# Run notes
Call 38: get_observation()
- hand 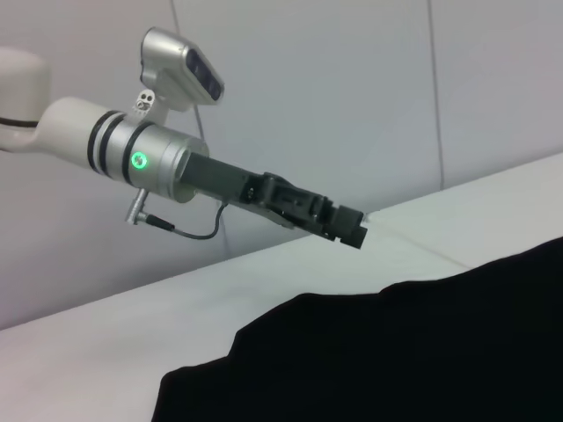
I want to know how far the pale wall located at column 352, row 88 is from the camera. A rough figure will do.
approx. 85 centimeters

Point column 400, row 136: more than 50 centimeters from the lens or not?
yes

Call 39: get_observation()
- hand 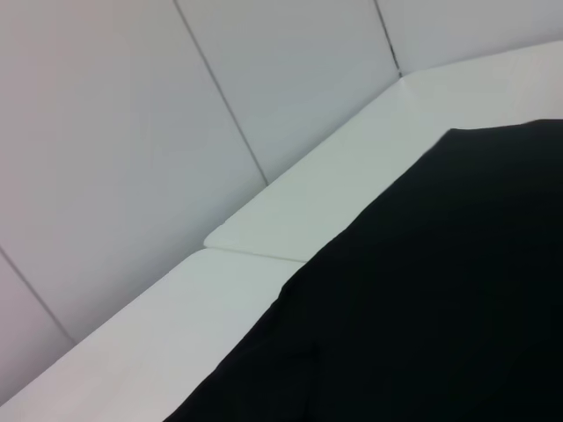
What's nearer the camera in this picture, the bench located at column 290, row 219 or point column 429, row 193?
point column 429, row 193

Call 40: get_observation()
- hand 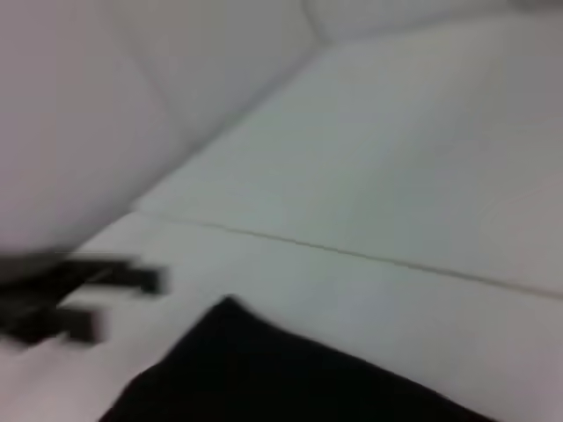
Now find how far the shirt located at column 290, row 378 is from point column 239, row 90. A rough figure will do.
approx. 74 centimeters

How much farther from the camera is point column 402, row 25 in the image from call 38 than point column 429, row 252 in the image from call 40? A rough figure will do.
37 centimeters

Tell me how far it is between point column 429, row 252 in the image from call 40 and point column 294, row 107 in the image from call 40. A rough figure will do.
approx. 49 centimeters

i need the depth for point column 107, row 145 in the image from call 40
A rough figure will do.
approx. 88 centimeters

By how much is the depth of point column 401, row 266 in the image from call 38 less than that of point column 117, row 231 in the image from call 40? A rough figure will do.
11 centimeters

